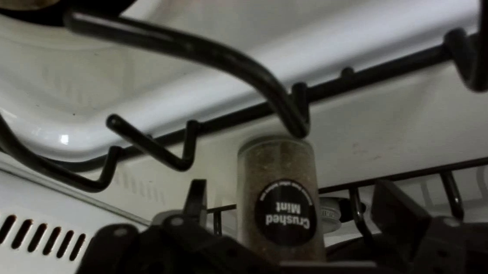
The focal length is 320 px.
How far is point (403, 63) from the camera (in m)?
0.127
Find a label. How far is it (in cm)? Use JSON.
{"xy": [284, 205], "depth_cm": 14.2}
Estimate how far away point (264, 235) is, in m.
0.139
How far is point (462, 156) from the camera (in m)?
0.184
